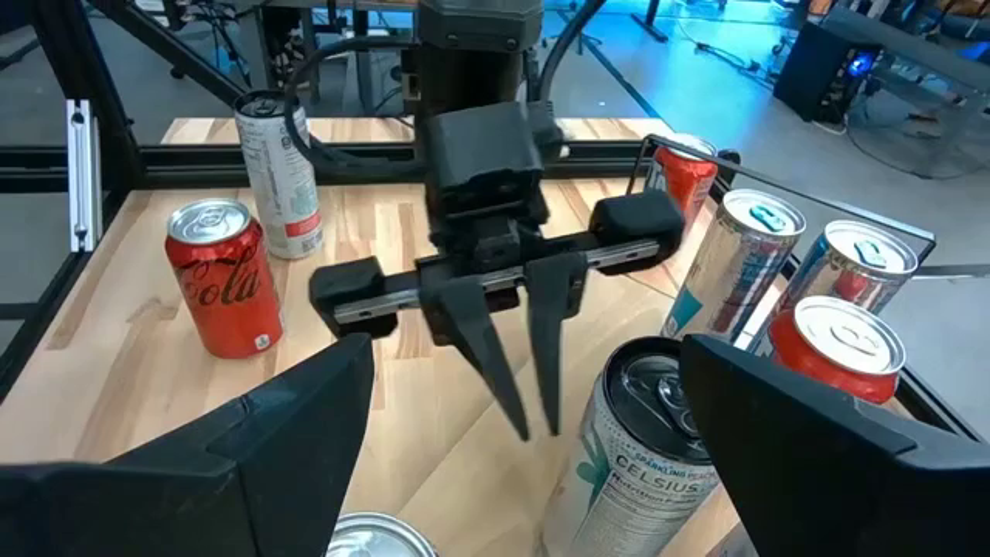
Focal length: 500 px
Prompt: Reading the scene right to left like a line of text, which comes first, the red can at (214,246) or the silver can at (373,534)?
Response: the silver can

Prompt: After a left-right flip of the picture, where would the silver can at (373,534) sit relative to the red can at (214,246): left or right?
Response: left

Prompt: Turn the image a quarter turn anticlockwise: which of the red can at (214,246) or the silver can at (373,534) is then nearer the right-hand edge?
Response: the silver can

Prompt: Rebuilding this photo as paper cutout layers, should the red can at (214,246) be placed in front of the silver can at (373,534)?
Response: no

Prompt: Which of the silver can at (373,534) or the red can at (214,246) could the wrist camera touch with a longer straight move?
Response: the red can

